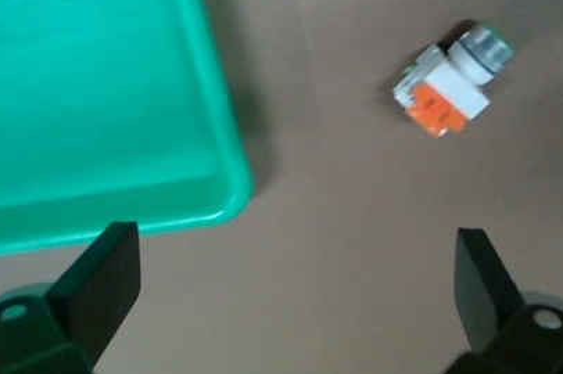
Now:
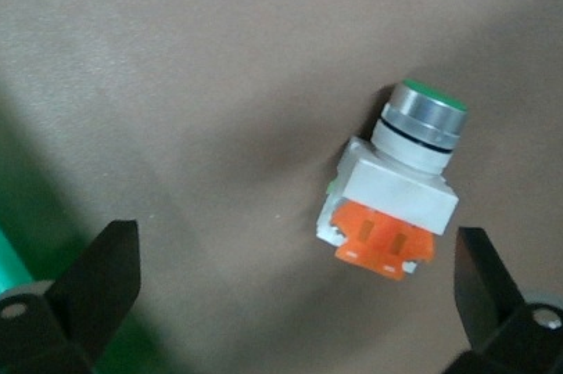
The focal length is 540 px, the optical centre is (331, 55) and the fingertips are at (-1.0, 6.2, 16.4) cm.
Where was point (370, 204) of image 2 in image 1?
[437, 90]
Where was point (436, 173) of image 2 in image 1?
[481, 84]
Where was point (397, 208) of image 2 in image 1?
[452, 97]
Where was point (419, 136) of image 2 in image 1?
[481, 59]
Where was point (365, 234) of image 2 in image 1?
[427, 106]
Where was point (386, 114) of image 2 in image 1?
[463, 38]
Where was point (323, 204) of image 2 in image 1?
[402, 79]
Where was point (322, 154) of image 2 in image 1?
[409, 48]
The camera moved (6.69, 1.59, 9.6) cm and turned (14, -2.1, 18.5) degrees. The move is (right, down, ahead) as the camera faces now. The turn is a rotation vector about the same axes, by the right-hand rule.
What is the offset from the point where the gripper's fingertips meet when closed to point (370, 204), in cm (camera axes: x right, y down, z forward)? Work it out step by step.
Match in image 1: (437, 90)
Lens distortion: small
With the camera's turn undone = (437, 90) rotated by (-14, 2.1, -18.5) degrees = (490, 184)
Shift in x = 490 - 370 = 120 px
Pixels from centre = 490 - 331 = 159 px
Depth = (focal length * move right - pixels from centre * move ahead) / shift = (540 * 6.69 - 159 * 9.6) / 120 = (3612.6 - 1526.4) / 120 = 2086.2 / 120 = 17.4 cm
Right of the camera = (x - centre x) * depth / focal length = (370 - 331) * 17.4 / 540 = 1.3 cm
Down from the camera = (y - centre y) * depth / focal length = (204 - 55) * 17.4 / 540 = 4.8 cm
Offset = (right, down, depth) - fingertips = (1.3, 4.8, 17.4) - (-1.0, 6.2, 16.4) = (2.3, -1.4, 1.0) cm
Between the fingers? maybe
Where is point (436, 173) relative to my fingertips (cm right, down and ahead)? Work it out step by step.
Match in image 1: (481, 84)
Lens distortion: small
With the camera's turn undone = (481, 84) rotated by (-14, 2.1, -18.5) degrees = (531, 164)
Shift in x = 531 - 436 = 95 px
Pixels from centre = 531 - 331 = 200 px
Depth = (focal length * move right - pixels from centre * move ahead) / shift = (540 * 6.69 - 200 * 9.6) / 95 = (3612.6 - 1920) / 95 = 1692.6 / 95 = 17.8 cm
Right of the camera = (x - centre x) * depth / focal length = (436 - 331) * 17.8 / 540 = 3.5 cm
Down from the camera = (y - centre y) * depth / focal length = (173 - 55) * 17.8 / 540 = 3.9 cm
Offset = (right, down, depth) - fingertips = (3.5, 3.9, 17.8) - (-1.0, 6.2, 16.4) = (4.5, -2.3, 1.4) cm
Between the fingers? no
